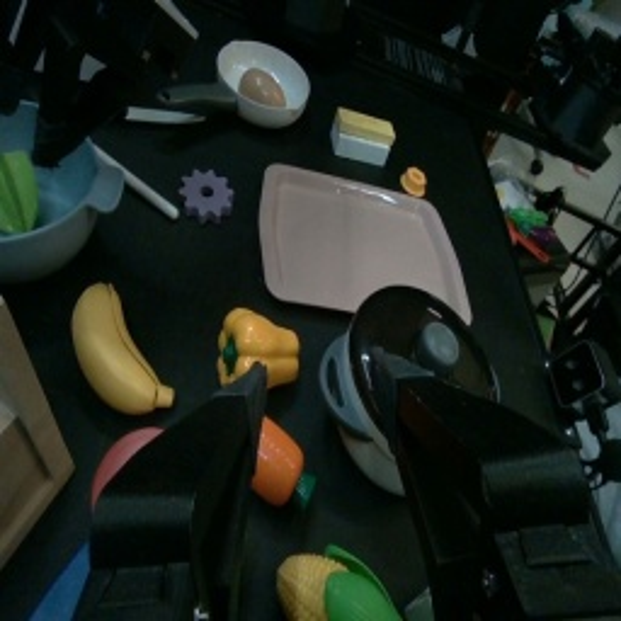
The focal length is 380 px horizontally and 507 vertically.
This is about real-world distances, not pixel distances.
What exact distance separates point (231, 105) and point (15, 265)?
274 mm

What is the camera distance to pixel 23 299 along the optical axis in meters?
0.296

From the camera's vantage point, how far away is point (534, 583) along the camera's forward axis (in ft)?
0.161

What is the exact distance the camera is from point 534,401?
0.390 metres

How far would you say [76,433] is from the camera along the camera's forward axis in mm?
262

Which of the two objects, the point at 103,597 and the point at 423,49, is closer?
the point at 103,597

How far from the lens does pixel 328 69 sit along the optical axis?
605 mm

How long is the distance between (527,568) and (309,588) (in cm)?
18.7

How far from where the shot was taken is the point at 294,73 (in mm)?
530

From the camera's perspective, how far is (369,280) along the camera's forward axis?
40.9cm

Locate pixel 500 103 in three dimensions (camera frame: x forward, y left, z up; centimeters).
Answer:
(73.4, -36.8, 30.7)

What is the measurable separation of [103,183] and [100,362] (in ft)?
0.356

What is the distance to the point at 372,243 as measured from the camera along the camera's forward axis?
17.21 inches

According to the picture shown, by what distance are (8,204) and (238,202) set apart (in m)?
0.201

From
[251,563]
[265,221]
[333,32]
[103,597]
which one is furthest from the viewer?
[333,32]

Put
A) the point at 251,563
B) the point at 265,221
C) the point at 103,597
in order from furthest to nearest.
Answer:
the point at 265,221
the point at 251,563
the point at 103,597

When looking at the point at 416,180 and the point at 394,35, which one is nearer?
the point at 416,180

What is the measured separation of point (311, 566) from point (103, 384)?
0.165 metres

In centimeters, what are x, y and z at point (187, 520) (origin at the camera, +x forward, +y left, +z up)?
(5.5, 1.8, -2.3)

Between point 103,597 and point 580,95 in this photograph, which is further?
point 580,95

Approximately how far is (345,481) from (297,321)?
0.118 meters

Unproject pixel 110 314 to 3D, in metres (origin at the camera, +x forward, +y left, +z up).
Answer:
(0.277, 0.148, 0.000)

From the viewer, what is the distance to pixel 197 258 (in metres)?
0.362
